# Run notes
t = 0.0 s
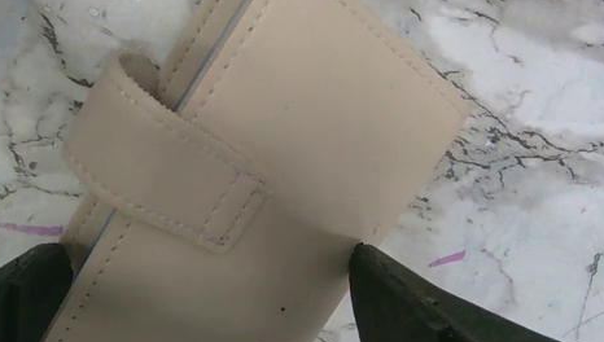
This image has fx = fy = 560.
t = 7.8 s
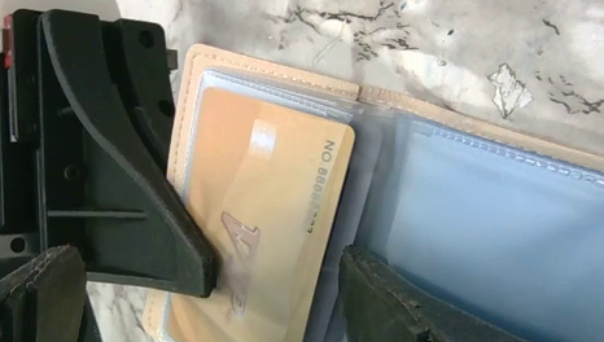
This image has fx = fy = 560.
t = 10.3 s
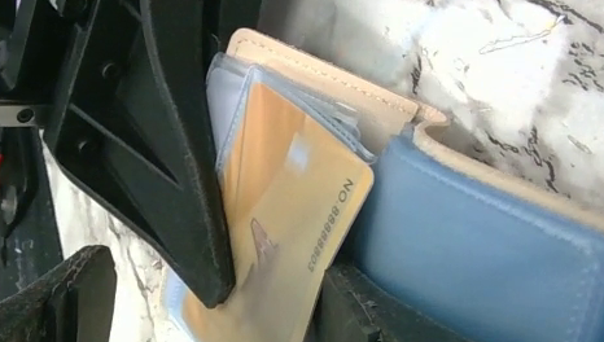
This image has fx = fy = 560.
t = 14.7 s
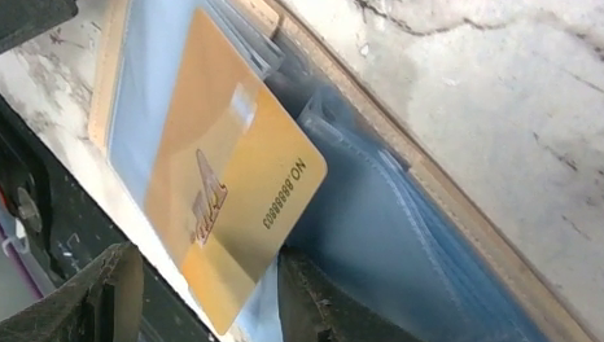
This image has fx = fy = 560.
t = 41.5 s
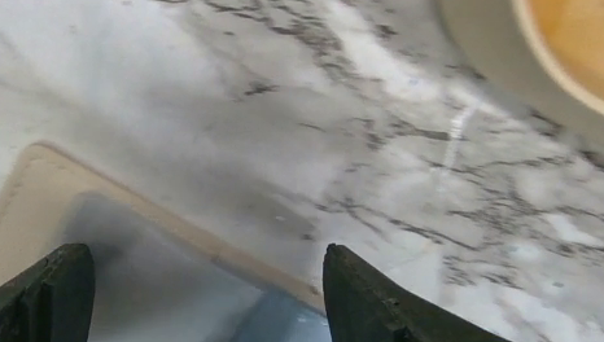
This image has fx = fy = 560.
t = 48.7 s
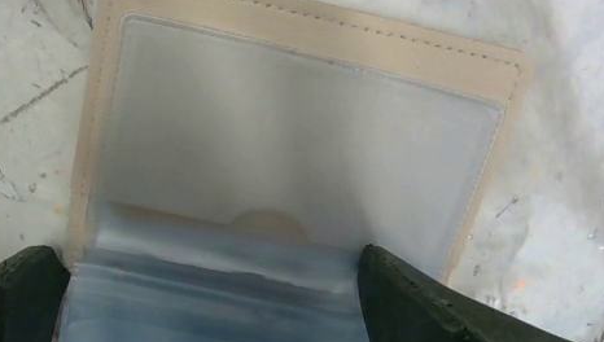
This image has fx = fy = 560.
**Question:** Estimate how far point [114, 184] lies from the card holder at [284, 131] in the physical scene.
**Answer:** 5 centimetres.

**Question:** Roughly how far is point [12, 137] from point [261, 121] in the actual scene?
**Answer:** 6 centimetres.

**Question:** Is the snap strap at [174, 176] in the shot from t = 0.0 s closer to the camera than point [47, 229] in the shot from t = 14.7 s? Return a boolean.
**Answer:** True

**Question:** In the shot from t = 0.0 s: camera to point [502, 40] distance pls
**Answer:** 17 centimetres.

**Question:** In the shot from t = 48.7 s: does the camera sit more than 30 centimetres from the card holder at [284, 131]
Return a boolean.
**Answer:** False

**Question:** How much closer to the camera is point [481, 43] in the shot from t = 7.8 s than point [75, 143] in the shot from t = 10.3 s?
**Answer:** 6 centimetres.

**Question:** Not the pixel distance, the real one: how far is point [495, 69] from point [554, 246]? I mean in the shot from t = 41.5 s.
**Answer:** 6 centimetres.

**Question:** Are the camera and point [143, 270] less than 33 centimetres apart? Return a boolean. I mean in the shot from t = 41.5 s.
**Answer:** True

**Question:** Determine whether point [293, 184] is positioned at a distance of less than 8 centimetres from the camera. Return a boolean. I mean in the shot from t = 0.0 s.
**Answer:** False

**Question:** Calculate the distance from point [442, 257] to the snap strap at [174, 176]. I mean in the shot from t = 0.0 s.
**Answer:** 10 centimetres.

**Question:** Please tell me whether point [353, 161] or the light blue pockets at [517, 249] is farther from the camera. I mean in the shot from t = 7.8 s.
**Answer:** Point [353, 161].

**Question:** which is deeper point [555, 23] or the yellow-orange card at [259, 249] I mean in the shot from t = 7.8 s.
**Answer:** The yellow-orange card at [259, 249].

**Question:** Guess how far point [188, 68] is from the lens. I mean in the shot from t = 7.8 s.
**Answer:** 17 centimetres.

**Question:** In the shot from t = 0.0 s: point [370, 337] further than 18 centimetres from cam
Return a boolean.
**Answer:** False

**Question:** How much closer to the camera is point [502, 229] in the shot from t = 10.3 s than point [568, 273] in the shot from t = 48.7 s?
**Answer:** 5 centimetres.

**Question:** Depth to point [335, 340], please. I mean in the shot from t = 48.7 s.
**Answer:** 16 centimetres.

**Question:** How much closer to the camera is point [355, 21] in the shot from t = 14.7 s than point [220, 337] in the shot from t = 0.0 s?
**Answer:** 2 centimetres.

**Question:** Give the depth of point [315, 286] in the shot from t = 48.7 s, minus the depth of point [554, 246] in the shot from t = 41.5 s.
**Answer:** -2 centimetres.

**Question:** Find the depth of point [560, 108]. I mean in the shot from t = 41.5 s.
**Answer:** 14 centimetres.

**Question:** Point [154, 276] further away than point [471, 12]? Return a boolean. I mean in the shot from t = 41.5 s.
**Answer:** True

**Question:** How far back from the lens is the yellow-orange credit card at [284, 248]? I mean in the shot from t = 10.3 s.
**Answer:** 16 centimetres.

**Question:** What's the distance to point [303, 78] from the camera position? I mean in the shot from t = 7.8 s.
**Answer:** 16 centimetres.

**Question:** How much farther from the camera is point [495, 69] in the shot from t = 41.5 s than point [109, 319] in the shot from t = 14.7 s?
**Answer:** 4 centimetres.

